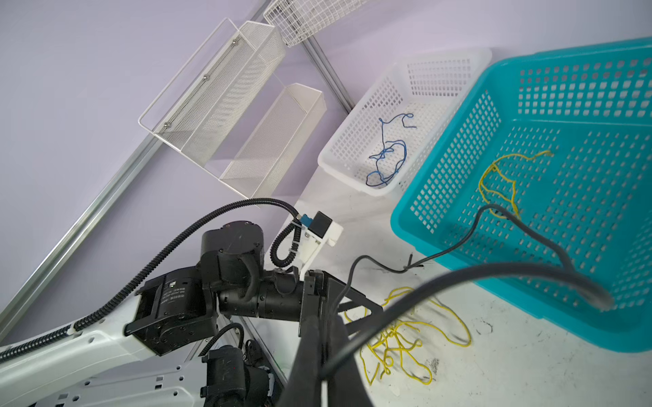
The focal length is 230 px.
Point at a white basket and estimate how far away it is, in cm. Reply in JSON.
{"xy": [424, 85], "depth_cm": 59.0}
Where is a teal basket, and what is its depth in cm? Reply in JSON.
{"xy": [564, 102], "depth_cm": 36.7}
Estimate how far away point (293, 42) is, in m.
0.521
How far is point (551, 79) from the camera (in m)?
0.362
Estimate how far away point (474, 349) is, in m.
0.311
